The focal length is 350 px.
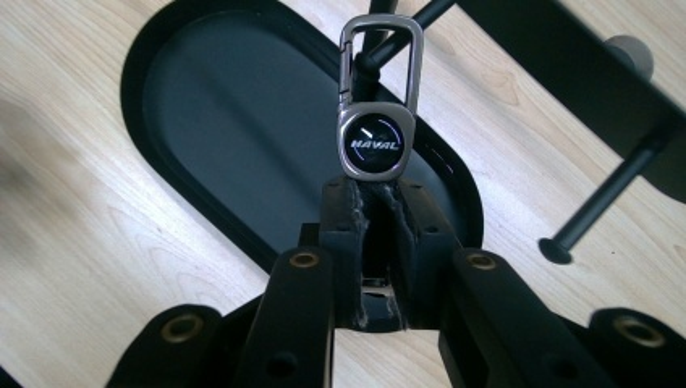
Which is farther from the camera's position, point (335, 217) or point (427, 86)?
point (427, 86)

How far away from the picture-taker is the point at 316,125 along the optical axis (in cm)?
27.7

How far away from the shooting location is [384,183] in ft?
0.32

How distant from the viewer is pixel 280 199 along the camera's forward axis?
0.899ft

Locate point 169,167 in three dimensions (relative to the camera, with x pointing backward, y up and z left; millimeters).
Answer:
(-272, 21, 135)

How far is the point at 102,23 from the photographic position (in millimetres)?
279

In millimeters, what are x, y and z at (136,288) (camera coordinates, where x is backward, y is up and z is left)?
(-270, -73, 159)

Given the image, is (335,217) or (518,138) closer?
(335,217)

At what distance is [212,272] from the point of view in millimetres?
272

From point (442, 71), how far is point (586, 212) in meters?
0.23

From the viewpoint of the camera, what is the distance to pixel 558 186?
285 millimetres

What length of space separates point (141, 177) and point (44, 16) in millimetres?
150

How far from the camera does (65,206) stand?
0.27 meters

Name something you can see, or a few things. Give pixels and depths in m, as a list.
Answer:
- Haval keychain [376,122]: 0.089 m

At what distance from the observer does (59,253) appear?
26.9 centimetres

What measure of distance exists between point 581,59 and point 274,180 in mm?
220

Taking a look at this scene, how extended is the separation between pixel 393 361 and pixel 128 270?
0.712 feet
